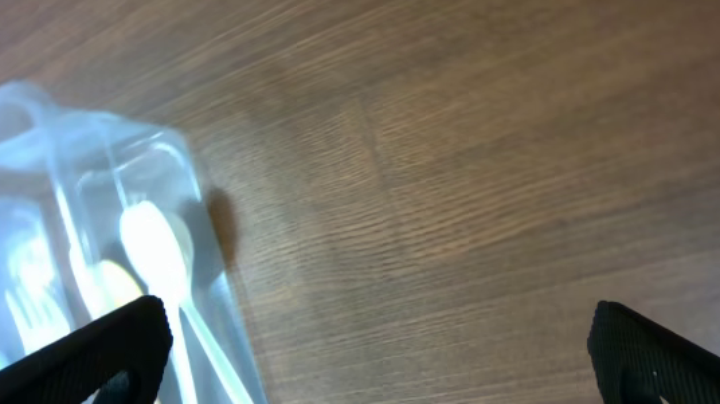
In gripper-forward terms, how far away is the spoon at (155, 231) from the tips (mm)? Digits only. 143
Give the horizontal offset in the image from the fingertips to the spoon at (155, 231). I need it in mm. Digits only. Count right as positive. -133
